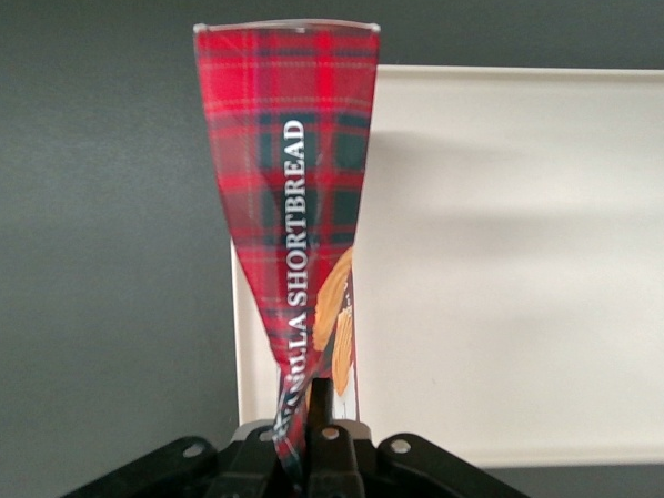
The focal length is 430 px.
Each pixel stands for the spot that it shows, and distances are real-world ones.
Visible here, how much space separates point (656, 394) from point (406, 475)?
1.030 ft

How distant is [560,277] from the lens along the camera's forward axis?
0.293 metres

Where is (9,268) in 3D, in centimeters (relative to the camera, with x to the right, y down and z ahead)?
(-20.8, 1.3, 27.8)

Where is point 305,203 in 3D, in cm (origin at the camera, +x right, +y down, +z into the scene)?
(-0.6, -1.0, 10.0)

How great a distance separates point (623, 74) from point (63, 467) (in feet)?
1.522

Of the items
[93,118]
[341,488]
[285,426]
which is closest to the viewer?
[341,488]

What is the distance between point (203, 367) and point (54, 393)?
0.338 feet

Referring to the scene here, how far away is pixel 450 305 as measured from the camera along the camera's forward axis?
291 millimetres

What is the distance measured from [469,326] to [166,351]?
0.207 metres

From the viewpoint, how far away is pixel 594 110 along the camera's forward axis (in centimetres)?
28.0

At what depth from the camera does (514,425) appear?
1.008 feet

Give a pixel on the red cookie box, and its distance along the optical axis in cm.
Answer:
(291, 166), 9.9 cm

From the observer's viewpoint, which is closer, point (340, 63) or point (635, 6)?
point (340, 63)

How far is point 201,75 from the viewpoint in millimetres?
98

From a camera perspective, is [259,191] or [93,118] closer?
[259,191]

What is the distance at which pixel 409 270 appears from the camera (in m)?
0.286

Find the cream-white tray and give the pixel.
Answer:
(512, 266)

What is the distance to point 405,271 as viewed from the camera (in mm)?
286

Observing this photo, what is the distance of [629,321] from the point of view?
0.302 metres
